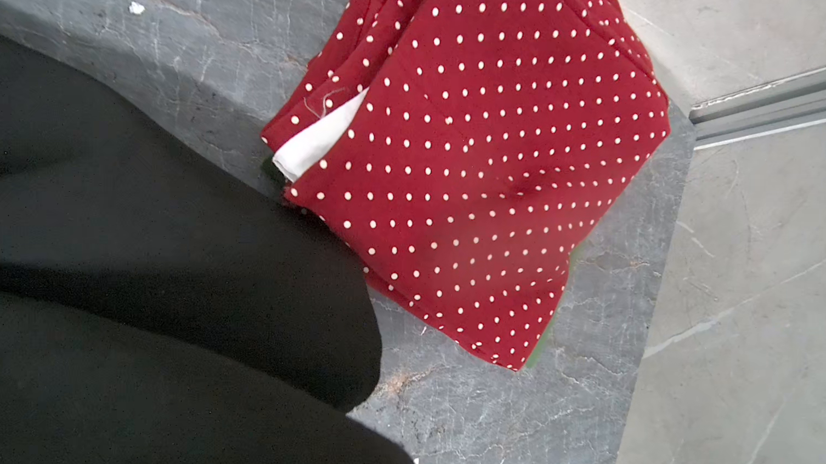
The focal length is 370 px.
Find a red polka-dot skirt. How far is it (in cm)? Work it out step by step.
Pixel: (508, 125)
Endpoints: (335, 29), (612, 202)
Span in the image = sqrt((612 - 335)^2 + (202 - 29)^2) = 327 px
Physical span: about 19.2 cm
Depth = focal length * physical span / span in the image = 370 * 19.2 / 327 = 21.7 cm
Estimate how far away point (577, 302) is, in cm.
32.2
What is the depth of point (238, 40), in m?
0.190
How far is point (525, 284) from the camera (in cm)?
22.7
